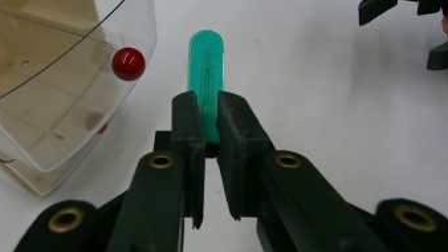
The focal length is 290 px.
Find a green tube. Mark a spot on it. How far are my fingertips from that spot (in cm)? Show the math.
Where the fingertips would meet: at (207, 114), depth ≈ 11.4 cm
Green tube: at (204, 77), depth ≈ 11.7 cm
Ahead = object depth - fingertip depth = 11.7 - 11.4 = 0.3 cm
Right of the fingertips ≈ -0.1 cm
Down from the fingertips ≈ -1.5 cm
Total distance = √(ahead² + right² + down²) = √(0.3² + (-0.1)² + (-1.5)²) = 1.5 cm
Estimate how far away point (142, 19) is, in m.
0.161
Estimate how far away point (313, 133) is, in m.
0.288
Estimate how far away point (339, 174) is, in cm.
25.9
